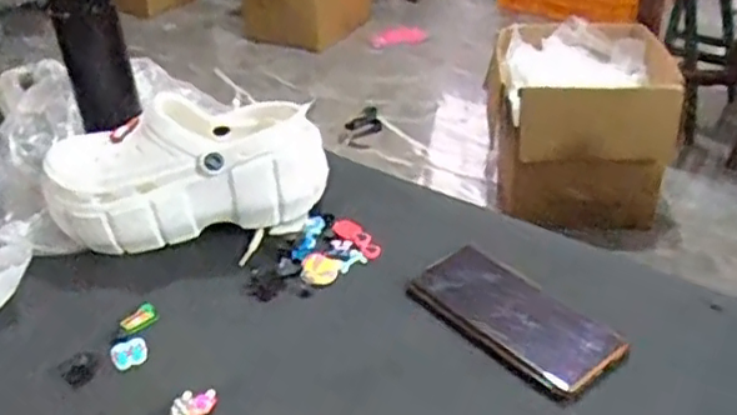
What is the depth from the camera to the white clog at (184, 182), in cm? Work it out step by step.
Edges: (41, 186), (324, 150)
Real size parallel to the image plane: about 25.2 cm
Apparent size = sqrt((324 - 41)^2 + (186 - 150)^2) = 285 px
Focal length: about 750 px
Distance from the camera = focal length * real size / apparent size = 750 * 25.2 / 285 = 66.3 cm
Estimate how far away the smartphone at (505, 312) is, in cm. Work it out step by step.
Edges: (434, 263), (601, 374)
Real size parallel to the image plane: about 14.8 cm
Apparent size = sqrt((601 - 434)^2 + (374 - 263)^2) = 201 px
Distance from the camera = focal length * real size / apparent size = 750 * 14.8 / 201 = 55.2 cm
